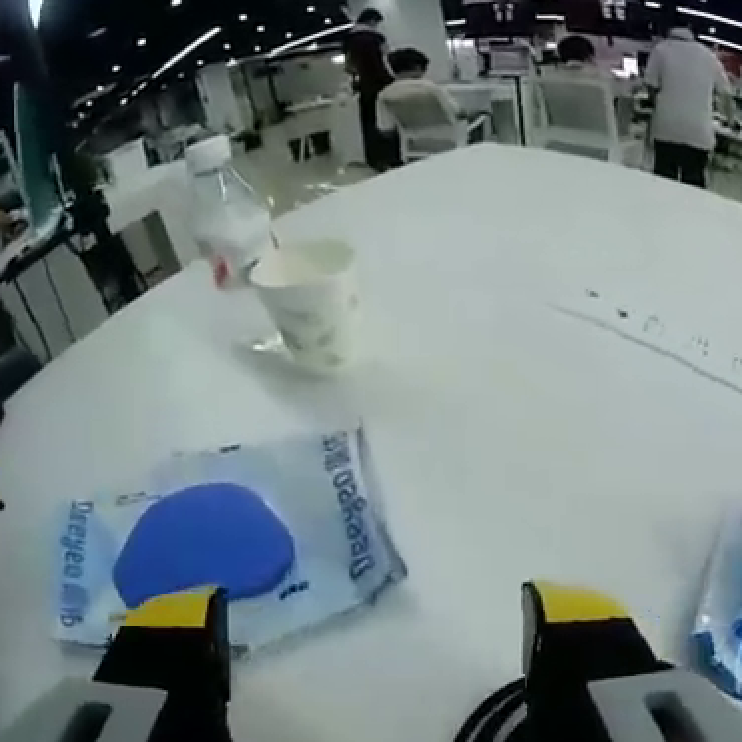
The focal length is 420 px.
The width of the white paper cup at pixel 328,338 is 5.8 centimeters.
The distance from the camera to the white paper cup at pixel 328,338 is 27.2 centimeters.
